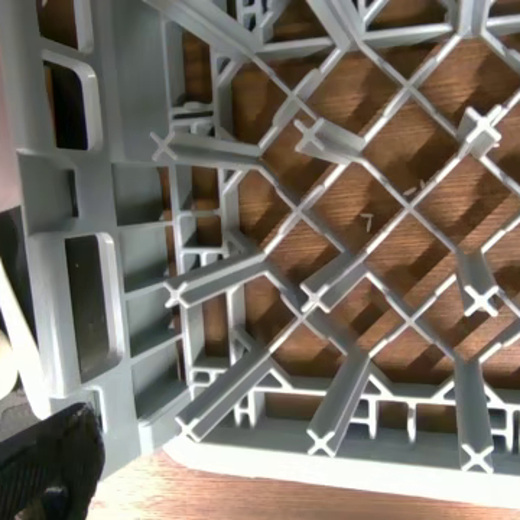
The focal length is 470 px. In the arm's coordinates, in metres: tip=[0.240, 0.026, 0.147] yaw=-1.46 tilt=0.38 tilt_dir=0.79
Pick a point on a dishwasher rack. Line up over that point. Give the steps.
Dishwasher rack: pixel (442, 217)
Where the gripper would land: (392, 294)
Offset right in the picture ~ 0.023 m
Offset up in the picture ~ 0.037 m
Picture right, in the arm's axes = (cos(yaw), sin(yaw)) = (cos(-1.46), sin(-1.46)) = (0.111, -0.994)
Picture up, in the arm's axes = (-sin(yaw), cos(yaw)) = (0.994, 0.111)
Move = offset right * picture right + offset up * picture up = 0.023 * (0.111, -0.994) + 0.037 * (0.994, 0.111) = (0.039, -0.019) m
Target = tip + move = (0.240, 0.026) + (0.039, -0.019) = (0.279, 0.007) m
Distance to move = sqrt(0.039**2 + (-0.019)**2) = 0.043 m
Lined up before moving (within 0.02 m)? 0.043 >= 0.02, so no
